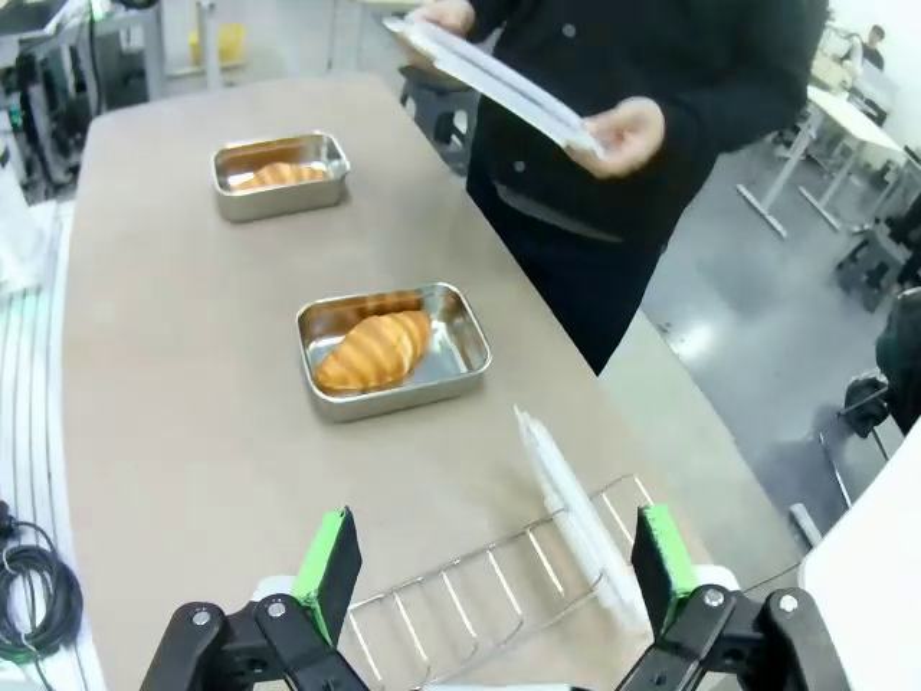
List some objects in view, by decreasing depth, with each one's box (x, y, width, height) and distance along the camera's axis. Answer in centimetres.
1. yellow box: [189, 23, 56, 43], 238.1 cm
2. white table: [737, 86, 167, 153], 218.7 cm
3. black chair: [399, 65, 79, 109], 209.1 cm
4. stainless steel tray: [212, 131, 138, 92], 68.9 cm
5. croissant: [233, 163, 94, 28], 65.7 cm
6. stainless steel tray: [296, 282, 196, 140], 59.1 cm
7. croissant: [315, 311, 117, 82], 52.5 cm
8. white table: [0, 202, 105, 489], 52.2 cm
9. metal wire rack: [342, 475, 310, 216], 41.8 cm

